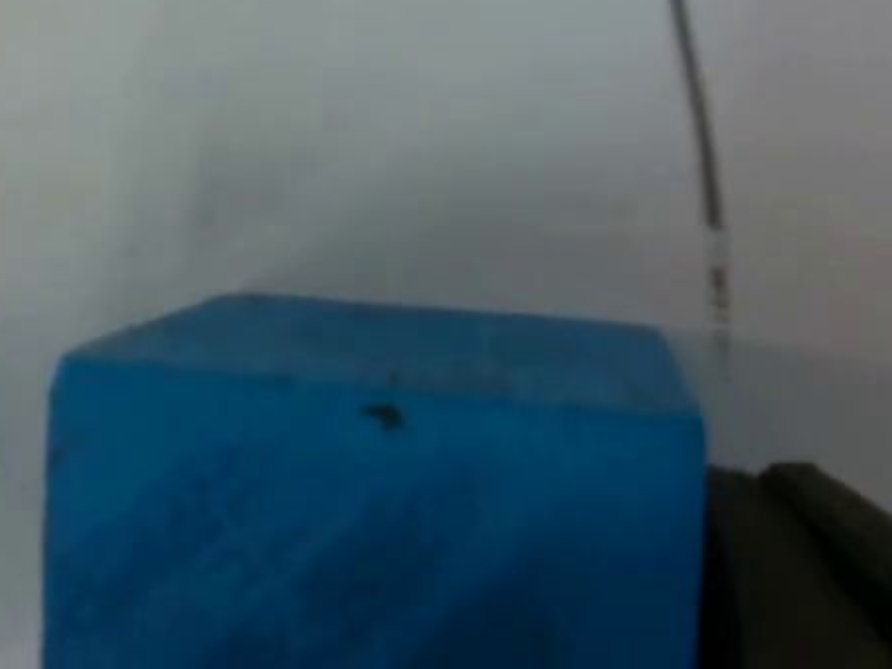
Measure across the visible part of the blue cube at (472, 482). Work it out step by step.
Physical span ≈ 5.0 cm
Edge pixels: (46, 482), (705, 482)
Span in pixels = 705 - 46 = 659 px
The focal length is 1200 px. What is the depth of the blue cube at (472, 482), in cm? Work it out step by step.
Distance from the camera = focal length * physical span / span in pixels = 1200 * 5.0 / 659 = 9.1 cm
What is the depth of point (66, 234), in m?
0.15
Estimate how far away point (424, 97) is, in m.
0.14
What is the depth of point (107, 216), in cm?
14.7
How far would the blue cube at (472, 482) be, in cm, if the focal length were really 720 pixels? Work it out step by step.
Distance from the camera = focal length * physical span / span in pixels = 720 * 5.0 / 659 = 5.5 cm
